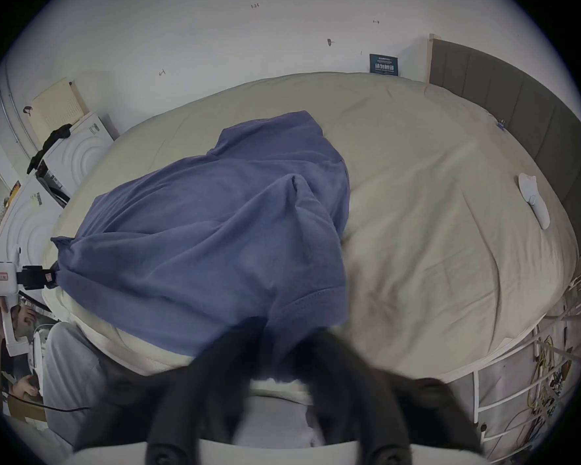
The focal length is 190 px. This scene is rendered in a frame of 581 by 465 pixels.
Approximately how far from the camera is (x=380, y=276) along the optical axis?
15.7cm

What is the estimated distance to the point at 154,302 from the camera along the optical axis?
151 millimetres

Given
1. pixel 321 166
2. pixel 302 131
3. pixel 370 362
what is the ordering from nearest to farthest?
pixel 370 362
pixel 321 166
pixel 302 131

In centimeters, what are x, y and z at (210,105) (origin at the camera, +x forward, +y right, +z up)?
(57.1, -30.1, 49.5)

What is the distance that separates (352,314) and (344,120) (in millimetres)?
353

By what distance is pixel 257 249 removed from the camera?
164 mm

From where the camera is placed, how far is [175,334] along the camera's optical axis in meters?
0.134

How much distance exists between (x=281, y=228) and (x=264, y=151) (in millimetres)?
155

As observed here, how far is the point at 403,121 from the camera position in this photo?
1.027 ft

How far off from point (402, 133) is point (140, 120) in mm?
1562

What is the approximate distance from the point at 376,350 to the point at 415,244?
0.111 meters

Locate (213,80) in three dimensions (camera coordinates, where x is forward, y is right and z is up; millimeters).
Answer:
(791, -431, 892)

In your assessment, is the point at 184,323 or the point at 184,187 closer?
the point at 184,323

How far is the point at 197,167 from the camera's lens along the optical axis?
262 millimetres

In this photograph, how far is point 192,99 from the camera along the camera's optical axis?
86.7 centimetres

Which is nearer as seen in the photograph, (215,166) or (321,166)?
(321,166)

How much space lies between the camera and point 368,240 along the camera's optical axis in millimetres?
179

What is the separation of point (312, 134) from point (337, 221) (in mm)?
172

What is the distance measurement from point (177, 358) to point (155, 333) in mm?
33

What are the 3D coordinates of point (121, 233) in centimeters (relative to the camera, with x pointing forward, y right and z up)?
(20.3, -25.2, 0.0)

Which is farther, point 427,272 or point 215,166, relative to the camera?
point 215,166

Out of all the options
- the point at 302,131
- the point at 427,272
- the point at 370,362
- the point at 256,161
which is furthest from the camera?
the point at 302,131

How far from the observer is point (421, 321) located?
128mm
